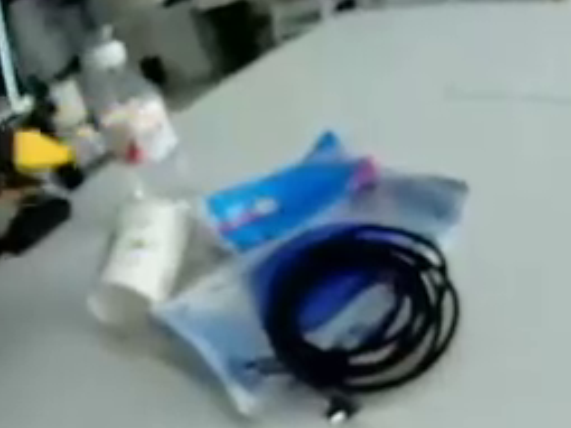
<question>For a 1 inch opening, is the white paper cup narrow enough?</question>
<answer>no</answer>
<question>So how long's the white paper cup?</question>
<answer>approx. 3.9 inches</answer>
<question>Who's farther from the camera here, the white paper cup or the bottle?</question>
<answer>the bottle</answer>
